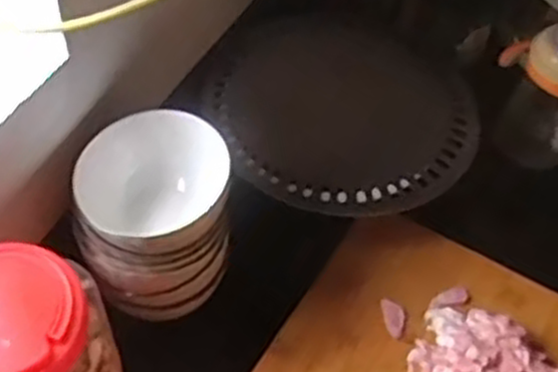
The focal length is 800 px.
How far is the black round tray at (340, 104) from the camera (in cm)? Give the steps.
Edge pixels: (199, 111), (478, 113)
True size: about 25.8 cm
Size in the image = sqrt((478 - 199)^2 + (113 - 111)^2) = 279 px
Distance = focal length * true size / size in the image = 800 * 25.8 / 279 = 74.0 cm
